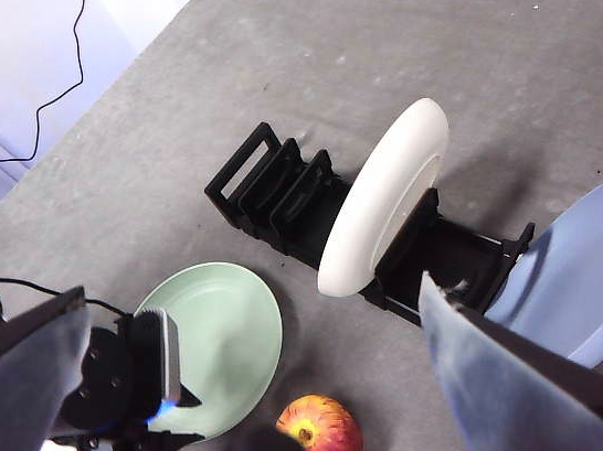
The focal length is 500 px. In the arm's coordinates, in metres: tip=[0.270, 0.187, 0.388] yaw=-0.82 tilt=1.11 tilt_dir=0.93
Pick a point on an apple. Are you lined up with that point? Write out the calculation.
Apple: at (321, 431)
Where the gripper would land, going straight down: below the picture
Gap right in the picture ~ -0.051 m
Gap up in the picture ~ 0.056 m
Picture right, in the arm's axes = (cos(yaw), sin(yaw)) = (cos(-0.82), sin(-0.82)) = (0.682, -0.731)
Picture up, in the arm's axes = (-sin(yaw), cos(yaw)) = (0.731, 0.682)
Move = gap right * picture right + gap up * picture up = -0.051 * (0.682, -0.731) + 0.056 * (0.731, 0.682) = (0.006, 0.075) m
Goal = tip + move = (0.270, 0.187) + (0.006, 0.075) = (0.276, 0.262) m
Distance to move = sqrt(0.006**2 + 0.075**2) = 0.075 m
Lined up (within 0.02 m)? 0.075 >= 0.02, so no
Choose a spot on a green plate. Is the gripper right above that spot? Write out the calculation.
Green plate: at (218, 340)
Where the gripper would land, going straight down: below the picture
Gap right in the picture ~ -0.175 m
Gap up in the picture ~ 0.181 m
Picture right, in the arm's axes = (cos(yaw), sin(yaw)) = (cos(-0.82), sin(-0.82)) = (0.682, -0.731)
Picture up, in the arm's axes = (-sin(yaw), cos(yaw)) = (0.731, 0.682)
Move = gap right * picture right + gap up * picture up = -0.175 * (0.682, -0.731) + 0.181 * (0.731, 0.682) = (0.013, 0.251) m
Goal = tip + move = (0.270, 0.187) + (0.013, 0.251) = (0.283, 0.438) m
Distance to move = sqrt(0.013**2 + 0.251**2) = 0.251 m
Lined up (within 0.02 m)? 0.251 >= 0.02, so no
